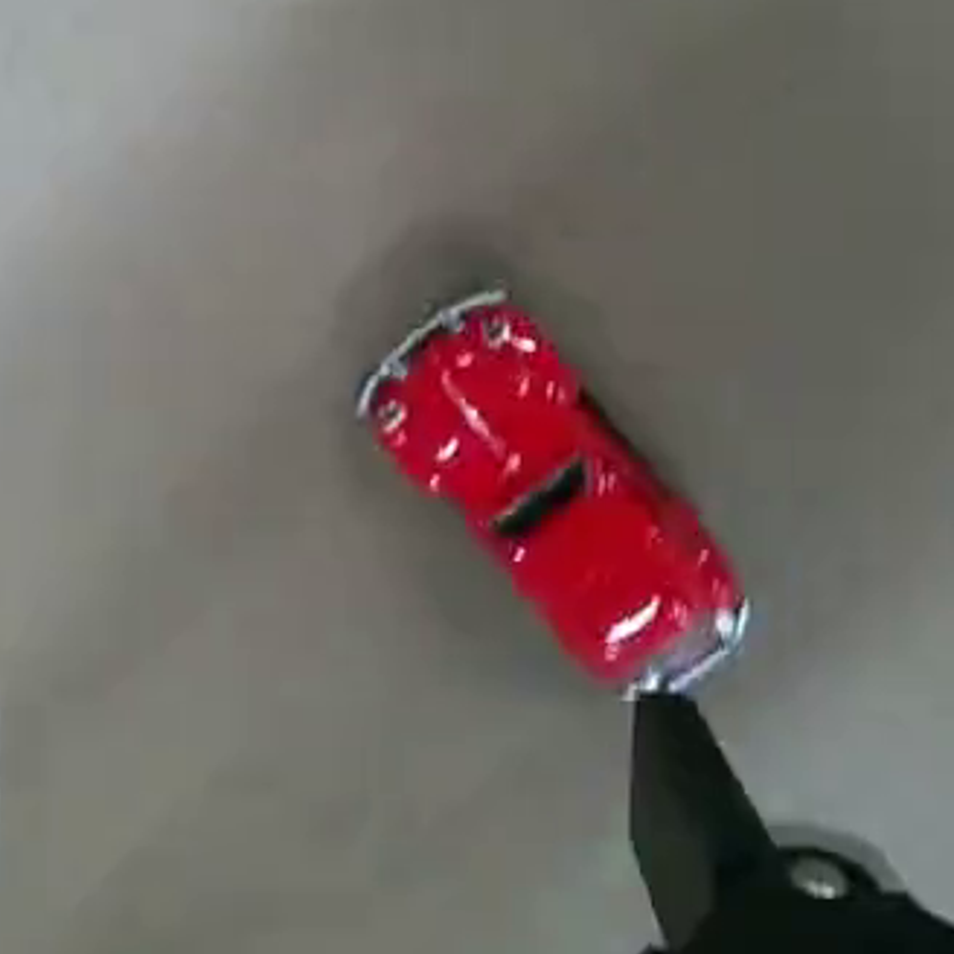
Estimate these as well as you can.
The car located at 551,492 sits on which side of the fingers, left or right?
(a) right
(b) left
a
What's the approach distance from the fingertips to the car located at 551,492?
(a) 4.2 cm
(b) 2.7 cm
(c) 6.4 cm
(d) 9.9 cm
d
